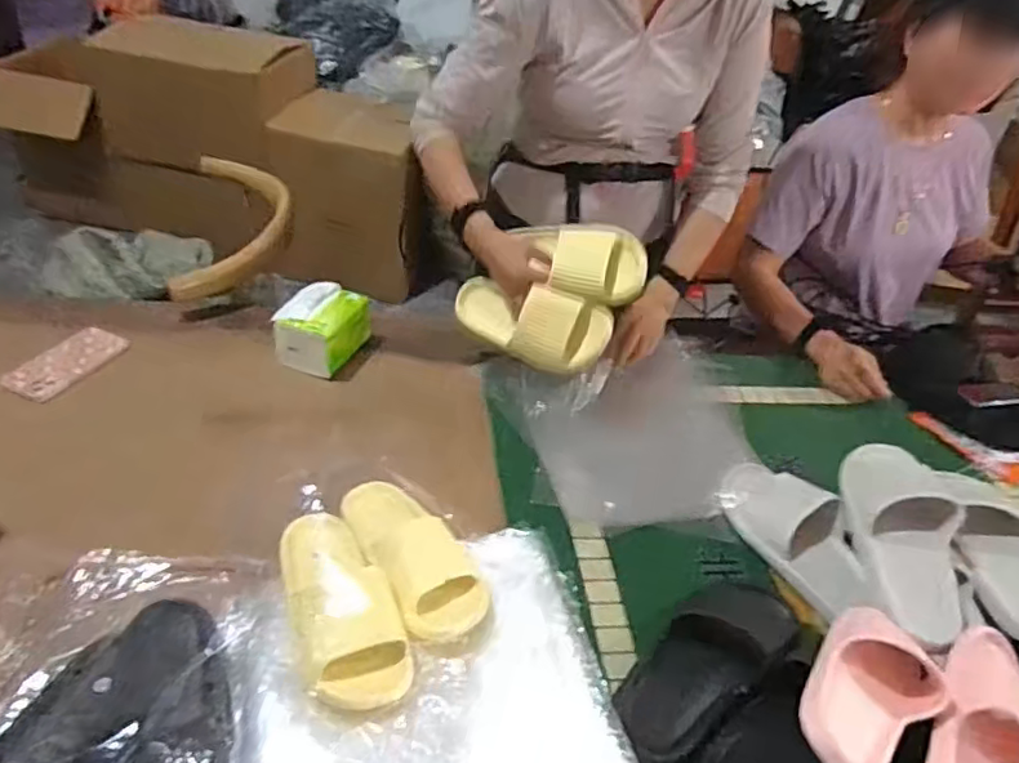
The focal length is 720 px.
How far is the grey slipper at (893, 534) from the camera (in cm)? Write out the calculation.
Opposite edges: (880, 444), (943, 650)
Real span parallel to the image plane ≈ 26.1 cm
Span in the image = sqrt((943 - 880)^2 + (650 - 444)^2) = 215 px
Depth = focal length * real span / span in the image = 720 * 26.1 / 215 = 87.4 cm
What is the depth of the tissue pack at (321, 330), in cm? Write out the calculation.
Opposite edges: (272, 329), (371, 329)
Real span parallel to the image plane ≈ 15.2 cm
Span in the image = 371 - 272 = 99 px
Depth = focal length * real span / span in the image = 720 * 15.2 / 99 = 110.5 cm
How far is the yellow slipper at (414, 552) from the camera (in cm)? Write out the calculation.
Opposite edges: (371, 481), (462, 637)
Real span parallel to the image plane ≈ 20.0 cm
Span in the image = sqrt((462 - 371)^2 + (637 - 481)^2) = 181 px
Depth = focal length * real span / span in the image = 720 * 20.0 / 181 = 79.6 cm
